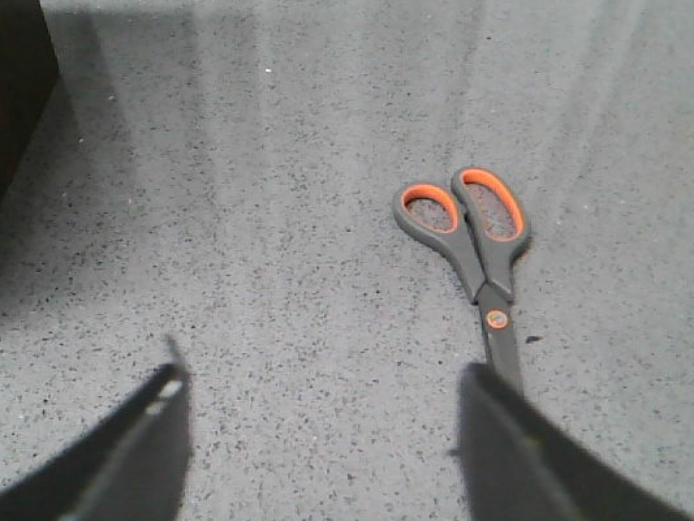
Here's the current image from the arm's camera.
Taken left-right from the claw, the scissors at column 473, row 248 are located 8.3 centimetres right.
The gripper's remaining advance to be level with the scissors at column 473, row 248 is 23.5 centimetres.
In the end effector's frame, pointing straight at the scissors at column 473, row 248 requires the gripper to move down.
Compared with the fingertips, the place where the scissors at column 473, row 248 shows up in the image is higher.
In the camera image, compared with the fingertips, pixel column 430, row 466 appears lower.
